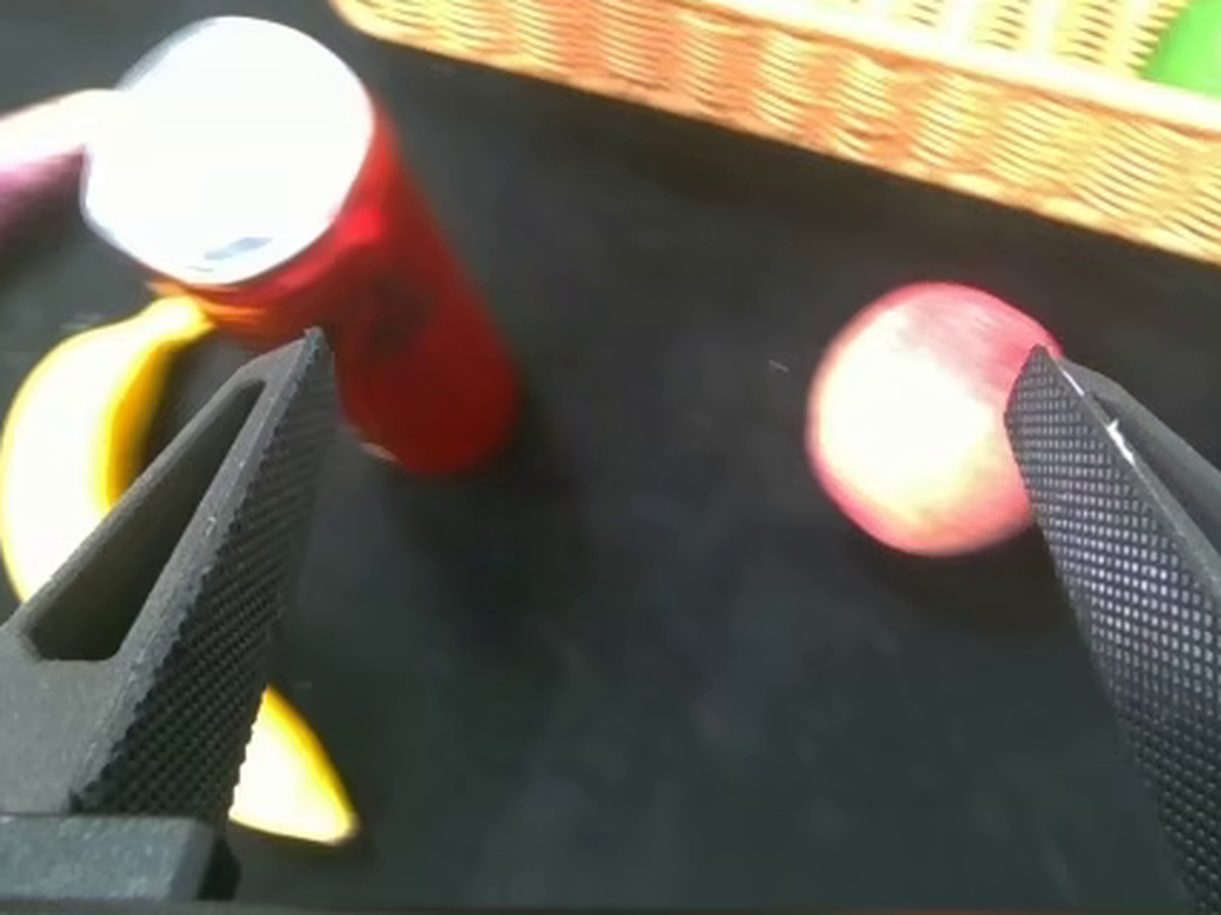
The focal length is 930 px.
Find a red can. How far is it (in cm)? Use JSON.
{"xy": [250, 193], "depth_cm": 16.8}
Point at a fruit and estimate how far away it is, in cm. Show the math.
Pixel: (925, 361)
Edge pixels: (904, 550), (948, 285)
Span in pixels = √((948 − 904)² + (550 − 285)²) = 269 px
Real span ≈ 7.0 cm
Depth = focal length × real span / span in pixels = 930 × 7.0 / 269 = 24.2 cm
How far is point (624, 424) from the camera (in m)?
0.302
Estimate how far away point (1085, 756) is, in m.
0.259
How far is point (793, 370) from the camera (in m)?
0.301
